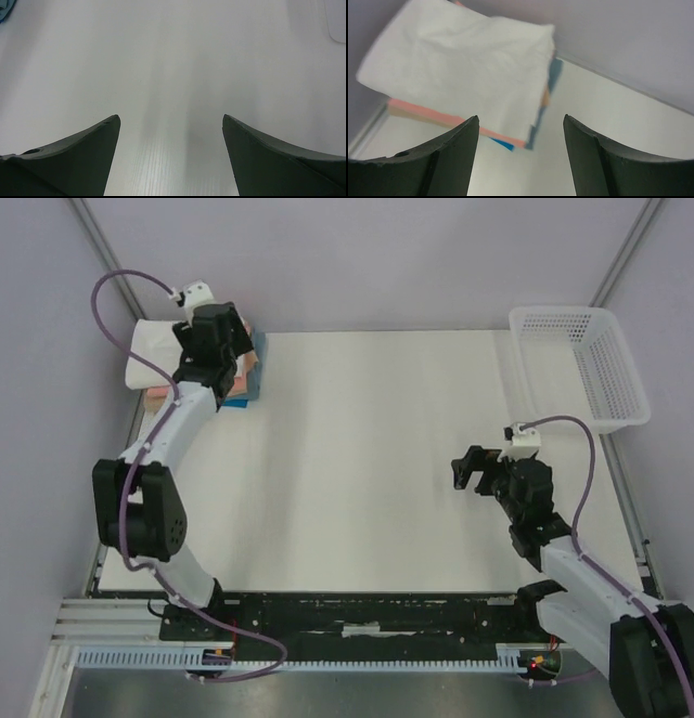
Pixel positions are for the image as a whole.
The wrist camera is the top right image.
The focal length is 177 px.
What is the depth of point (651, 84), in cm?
41.0
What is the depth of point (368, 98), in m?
0.35
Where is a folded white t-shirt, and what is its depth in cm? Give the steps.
Position in the image: (466, 69)
Edges: (379, 36), (545, 85)
Size in pixels = √((545 − 379)² + (85 − 36)²) = 173 px
Real size ≈ 28.2 cm
Distance = focal length × real size / size in pixels = 177 × 28.2 / 173 = 28.9 cm
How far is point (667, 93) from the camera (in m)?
0.42
